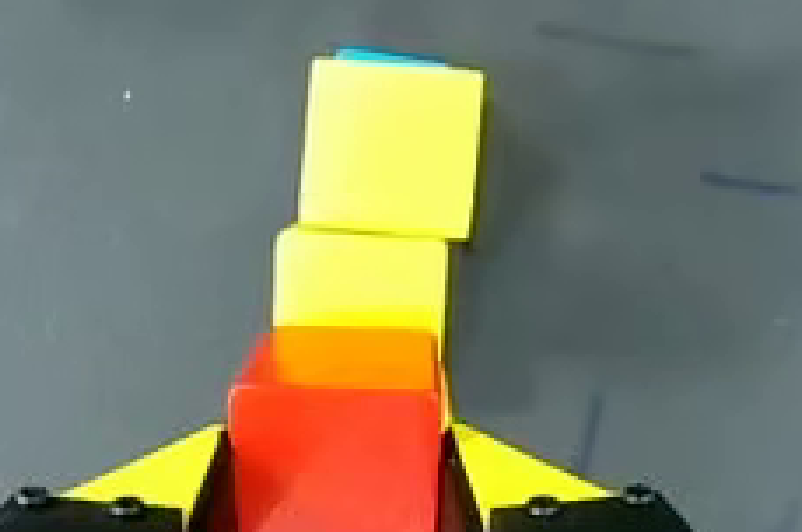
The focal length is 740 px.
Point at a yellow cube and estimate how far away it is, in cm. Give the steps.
Position in the image: (390, 148)
Opposite edges: (308, 139), (478, 155)
Span in pixels = √((478 - 308)² + (155 - 139)²) = 171 px
True span ≈ 3.0 cm
Depth = focal length × true span / span in pixels = 740 × 3.0 / 171 = 13.0 cm
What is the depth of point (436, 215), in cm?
12.8
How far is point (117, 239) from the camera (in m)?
0.226
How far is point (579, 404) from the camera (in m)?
0.213
